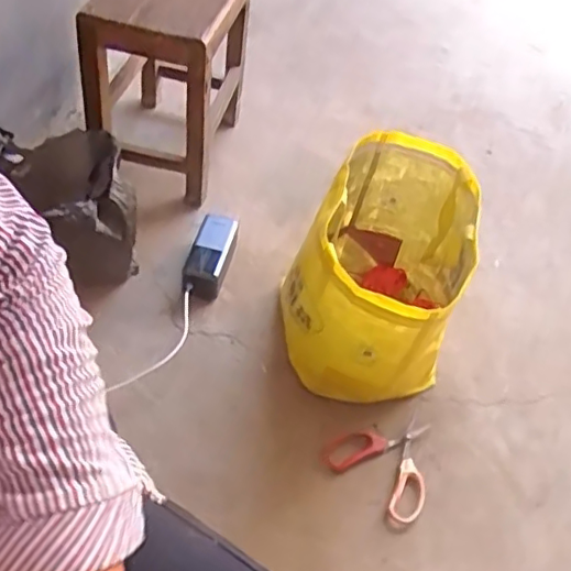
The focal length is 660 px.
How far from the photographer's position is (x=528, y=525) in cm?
81.0

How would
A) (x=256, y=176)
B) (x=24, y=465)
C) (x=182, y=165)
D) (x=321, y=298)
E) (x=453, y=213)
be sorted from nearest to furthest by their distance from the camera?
(x=24, y=465) → (x=321, y=298) → (x=453, y=213) → (x=182, y=165) → (x=256, y=176)

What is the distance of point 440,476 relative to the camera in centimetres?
84.5

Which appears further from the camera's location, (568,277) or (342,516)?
(568,277)

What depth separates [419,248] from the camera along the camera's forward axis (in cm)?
97.1

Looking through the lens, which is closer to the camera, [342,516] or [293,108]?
[342,516]

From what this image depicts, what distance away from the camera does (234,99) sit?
4.314ft

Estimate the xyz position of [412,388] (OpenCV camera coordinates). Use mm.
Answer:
(169, 137, 881)

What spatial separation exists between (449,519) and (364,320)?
0.28m

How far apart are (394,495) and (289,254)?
42.3cm

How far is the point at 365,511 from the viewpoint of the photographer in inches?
31.50

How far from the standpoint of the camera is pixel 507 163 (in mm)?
1321

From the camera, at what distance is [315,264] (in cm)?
75.7

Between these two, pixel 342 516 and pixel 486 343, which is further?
pixel 486 343

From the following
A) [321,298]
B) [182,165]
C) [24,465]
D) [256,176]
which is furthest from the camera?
[256,176]

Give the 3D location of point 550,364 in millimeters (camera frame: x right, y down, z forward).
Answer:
(391, 116, 972)

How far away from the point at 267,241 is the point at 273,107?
371 mm

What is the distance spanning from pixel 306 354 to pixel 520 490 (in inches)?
12.56

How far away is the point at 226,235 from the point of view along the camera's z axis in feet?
3.29

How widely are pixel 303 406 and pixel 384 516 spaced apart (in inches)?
6.78

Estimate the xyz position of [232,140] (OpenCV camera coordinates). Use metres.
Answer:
(-0.107, -0.293, 1.309)

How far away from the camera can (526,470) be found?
864mm

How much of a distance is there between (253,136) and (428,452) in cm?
71.1
